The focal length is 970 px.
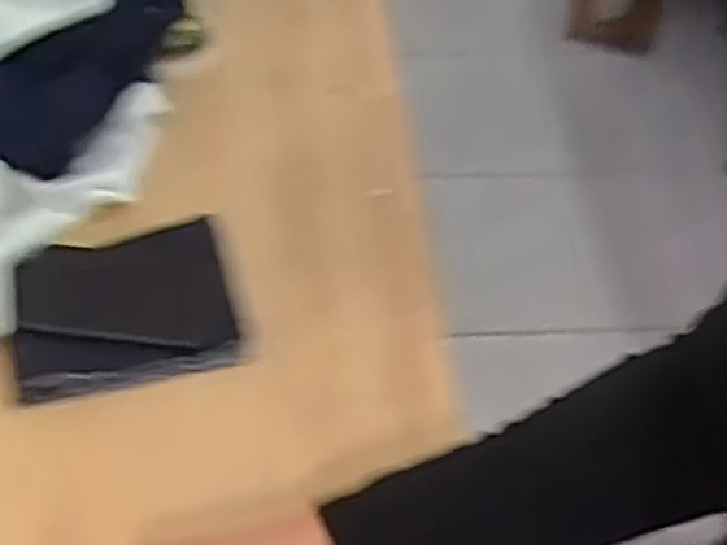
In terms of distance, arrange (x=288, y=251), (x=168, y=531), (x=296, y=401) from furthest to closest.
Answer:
(x=288, y=251), (x=296, y=401), (x=168, y=531)

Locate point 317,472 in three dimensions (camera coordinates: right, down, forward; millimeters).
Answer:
(-31, 134, 647)

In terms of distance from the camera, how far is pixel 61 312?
685mm

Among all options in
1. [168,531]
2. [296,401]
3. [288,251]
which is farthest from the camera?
[288,251]

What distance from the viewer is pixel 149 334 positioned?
2.256 feet

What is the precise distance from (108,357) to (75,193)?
0.156 metres

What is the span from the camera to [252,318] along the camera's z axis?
71.4cm

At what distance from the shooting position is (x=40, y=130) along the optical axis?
761 millimetres

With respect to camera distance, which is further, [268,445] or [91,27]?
[91,27]

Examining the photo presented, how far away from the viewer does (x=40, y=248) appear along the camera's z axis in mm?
733

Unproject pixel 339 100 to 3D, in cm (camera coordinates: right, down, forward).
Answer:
(-2.2, -16.0, 90.1)

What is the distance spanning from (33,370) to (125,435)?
7.7cm

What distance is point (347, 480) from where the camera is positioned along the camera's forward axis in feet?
2.125

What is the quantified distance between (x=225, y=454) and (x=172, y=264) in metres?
0.159

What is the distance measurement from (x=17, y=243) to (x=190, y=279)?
138mm

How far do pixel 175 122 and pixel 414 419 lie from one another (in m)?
0.347

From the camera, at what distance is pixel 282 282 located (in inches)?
29.18

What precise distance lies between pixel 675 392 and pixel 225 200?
0.419 meters

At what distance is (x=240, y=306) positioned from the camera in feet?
2.353

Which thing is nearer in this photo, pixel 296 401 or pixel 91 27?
pixel 296 401

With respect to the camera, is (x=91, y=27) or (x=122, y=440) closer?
(x=122, y=440)

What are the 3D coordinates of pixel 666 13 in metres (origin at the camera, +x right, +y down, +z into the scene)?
(0.736, -0.630, 2.385)

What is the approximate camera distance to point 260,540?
1.622 ft
